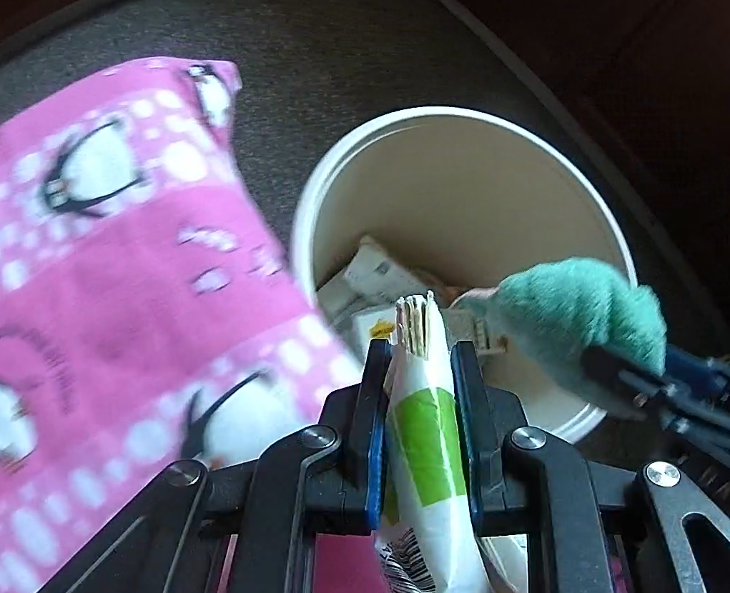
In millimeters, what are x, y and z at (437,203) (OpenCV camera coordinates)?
(69, -88, 408)

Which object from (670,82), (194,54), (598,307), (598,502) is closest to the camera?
(598,502)

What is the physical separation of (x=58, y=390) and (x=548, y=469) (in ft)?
0.53

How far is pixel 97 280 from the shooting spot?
14.9cm

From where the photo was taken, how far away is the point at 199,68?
0.753ft

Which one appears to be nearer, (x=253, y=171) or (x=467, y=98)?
(x=253, y=171)

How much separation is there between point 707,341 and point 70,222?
3.843 ft

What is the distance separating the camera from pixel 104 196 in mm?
159

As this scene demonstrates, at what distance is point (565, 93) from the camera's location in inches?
34.35

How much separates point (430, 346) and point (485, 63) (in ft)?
3.61

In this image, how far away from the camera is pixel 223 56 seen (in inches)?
33.26

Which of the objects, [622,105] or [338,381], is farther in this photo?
[622,105]

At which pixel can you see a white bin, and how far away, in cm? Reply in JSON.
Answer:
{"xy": [354, 155], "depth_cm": 28.7}

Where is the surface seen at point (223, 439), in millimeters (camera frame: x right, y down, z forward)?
(-49, 50, 142)

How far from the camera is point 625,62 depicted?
2.289 feet

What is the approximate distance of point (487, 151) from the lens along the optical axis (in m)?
0.34

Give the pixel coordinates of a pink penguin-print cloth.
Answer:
(33, 299)

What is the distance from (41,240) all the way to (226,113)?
0.14m

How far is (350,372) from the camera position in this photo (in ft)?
0.56
